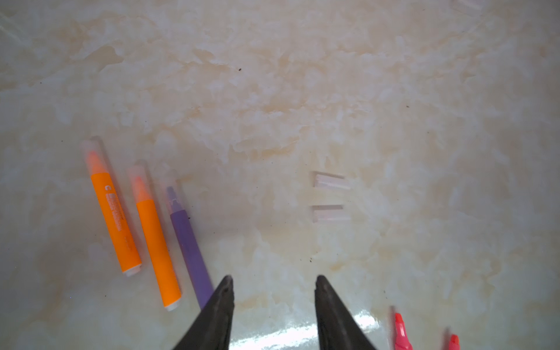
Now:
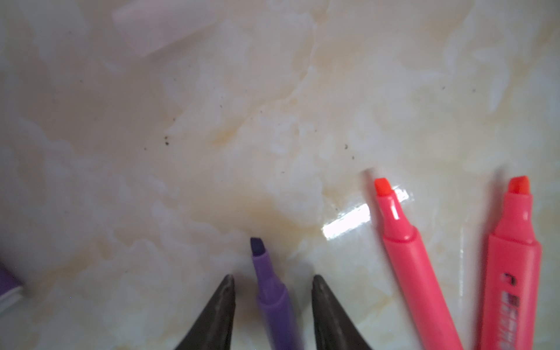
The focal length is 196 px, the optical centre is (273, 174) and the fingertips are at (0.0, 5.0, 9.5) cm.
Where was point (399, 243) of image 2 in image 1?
[403, 349]
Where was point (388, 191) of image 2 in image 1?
[400, 321]
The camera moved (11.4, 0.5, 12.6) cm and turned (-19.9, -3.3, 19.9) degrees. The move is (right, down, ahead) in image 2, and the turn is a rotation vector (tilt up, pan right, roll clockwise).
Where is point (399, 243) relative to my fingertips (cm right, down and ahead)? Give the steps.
Match in image 1: (403, 349)
Lens distortion: small
Without the rotation = (403, 349) rotated by (19.9, 3.3, -19.9) degrees = (430, 213)
Shift in x = 430 - 399 = 31 px
Pixels from centre = 430 - 273 = 157 px
Depth = (focal length × move right - pixels from centre × move ahead) / shift = (196 × 11.4 - 157 × 12.6) / 31 = (2234.4 - 1978.2) / 31 = 256.2 / 31 = 8.3 cm
Right of the camera = (x - centre x) × depth / focal length = (399 - 273) × 8.3 / 196 = 5.3 cm
Down from the camera = (y - centre y) × depth / focal length = (243 - 174) × 8.3 / 196 = 2.9 cm
Offset = (right, down, depth) - fingertips = (5.3, 2.9, 8.3) - (0.0, 5.0, 9.5) = (5.3, -2.1, -1.2) cm
Between the fingers? no
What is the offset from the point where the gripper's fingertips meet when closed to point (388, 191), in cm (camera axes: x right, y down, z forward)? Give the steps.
Match in image 1: (400, 321)
Lens distortion: small
Without the rotation = (400, 321) rotated by (19.9, 3.3, -19.9) degrees = (426, 193)
Shift in x = 426 - 388 = 38 px
Pixels from centre = 426 - 273 = 153 px
Depth = (focal length × move right - pixels from centre × move ahead) / shift = (196 × 11.4 - 153 × 12.6) / 38 = (2234.4 - 1927.8) / 38 = 306.6 / 38 = 8.1 cm
Right of the camera = (x - centre x) × depth / focal length = (388 - 273) × 8.1 / 196 = 4.8 cm
Down from the camera = (y - centre y) × depth / focal length = (191 - 174) × 8.1 / 196 = 0.7 cm
Offset = (right, down, depth) - fingertips = (4.8, 0.7, 8.1) - (0.0, 5.0, 9.5) = (4.8, -4.3, -1.4) cm
Between the fingers? no
